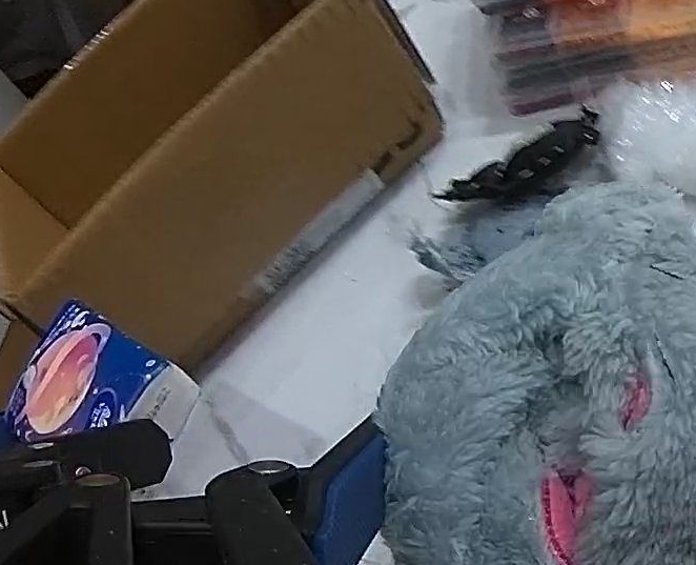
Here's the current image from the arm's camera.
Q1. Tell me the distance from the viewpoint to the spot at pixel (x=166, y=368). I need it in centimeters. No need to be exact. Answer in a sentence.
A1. The distance between the lens and the spot at pixel (x=166, y=368) is 22 cm.

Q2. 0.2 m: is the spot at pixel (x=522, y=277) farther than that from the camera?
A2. no

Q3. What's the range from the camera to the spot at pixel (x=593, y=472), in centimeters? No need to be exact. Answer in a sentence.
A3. The spot at pixel (x=593, y=472) lies at roughly 11 cm from the camera.

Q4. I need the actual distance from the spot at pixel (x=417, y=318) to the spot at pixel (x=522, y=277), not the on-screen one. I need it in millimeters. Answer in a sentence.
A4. Taking depth into account, the spot at pixel (x=417, y=318) and the spot at pixel (x=522, y=277) are 186 mm apart.

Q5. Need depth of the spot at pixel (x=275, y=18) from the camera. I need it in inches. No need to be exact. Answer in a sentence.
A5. Seen from the camera, the spot at pixel (x=275, y=18) lies at a depth of 18 in.

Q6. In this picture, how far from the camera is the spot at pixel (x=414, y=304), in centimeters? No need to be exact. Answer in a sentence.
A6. In camera coordinates, the spot at pixel (x=414, y=304) has a depth of 32 cm.

